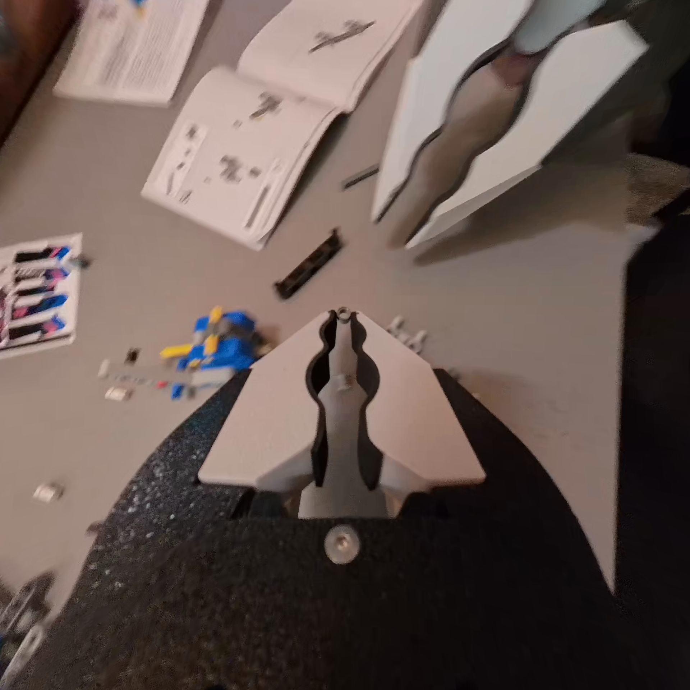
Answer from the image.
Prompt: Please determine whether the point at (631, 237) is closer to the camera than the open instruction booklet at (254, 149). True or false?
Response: False

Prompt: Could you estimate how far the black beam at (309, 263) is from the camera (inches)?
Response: The camera is 7.3 in from the black beam at (309, 263).

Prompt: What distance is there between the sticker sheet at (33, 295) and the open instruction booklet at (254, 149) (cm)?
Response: About 17.6 cm, straight-line.

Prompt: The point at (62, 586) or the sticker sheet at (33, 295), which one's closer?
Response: The point at (62, 586) is nearer.

